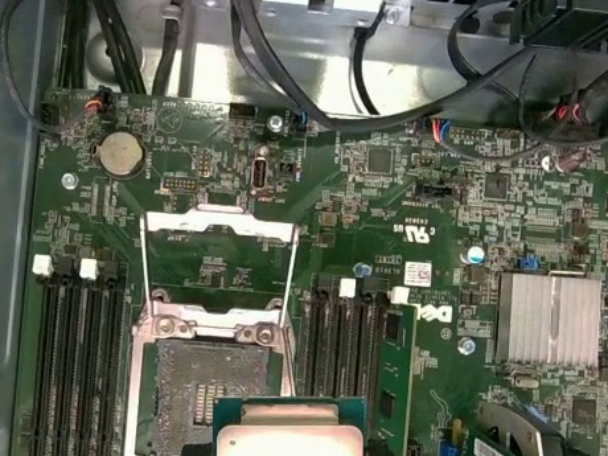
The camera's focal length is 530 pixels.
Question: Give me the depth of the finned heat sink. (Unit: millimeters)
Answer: 243 millimetres

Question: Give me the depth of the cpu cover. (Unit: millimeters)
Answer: 249 millimetres

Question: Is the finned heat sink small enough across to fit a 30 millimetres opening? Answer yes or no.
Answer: no

